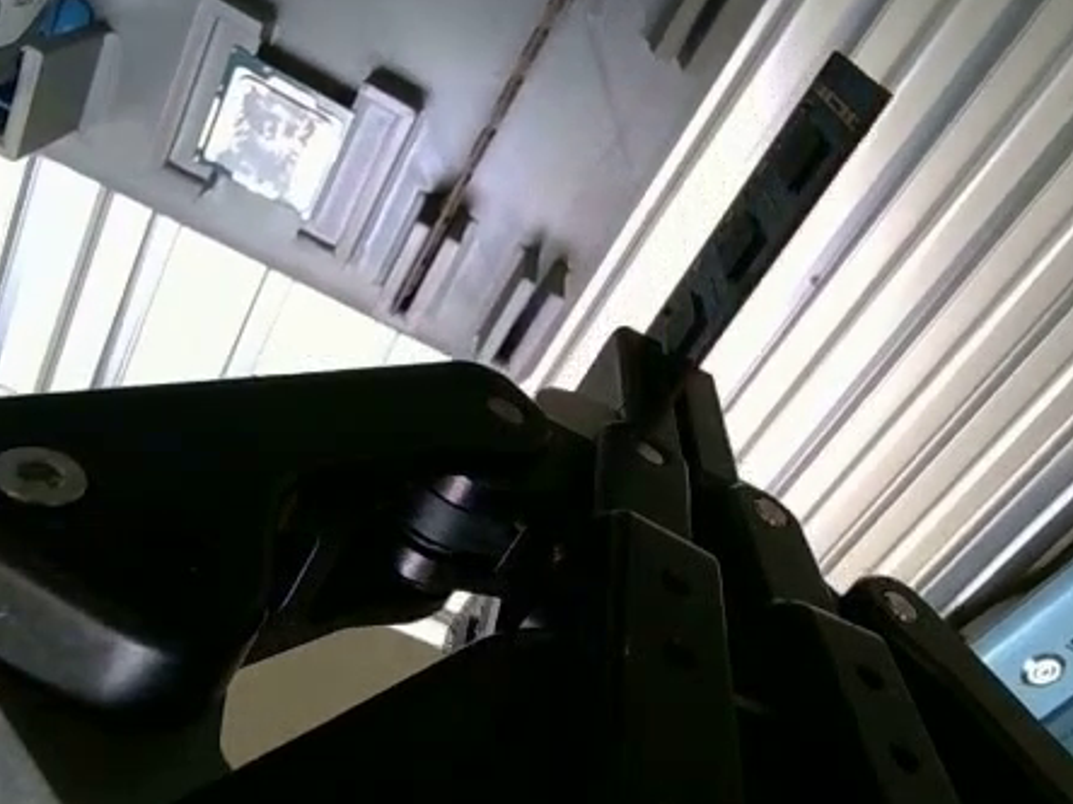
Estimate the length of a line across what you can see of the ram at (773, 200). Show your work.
Physical span ≈ 4.9 cm
Edges: (670, 349), (862, 73)
Apparent span = √((862 − 670)² + (349 − 73)²) = 336 px
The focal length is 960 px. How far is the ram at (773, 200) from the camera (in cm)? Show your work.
Distance from the camera = focal length × physical span / apparent span = 960 × 4.9 / 336 = 14.0 cm
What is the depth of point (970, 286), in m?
0.326
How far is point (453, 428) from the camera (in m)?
0.102
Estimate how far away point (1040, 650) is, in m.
0.363
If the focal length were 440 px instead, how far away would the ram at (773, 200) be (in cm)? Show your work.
Distance from the camera = focal length × physical span / apparent span = 440 × 4.9 / 336 = 6.4 cm
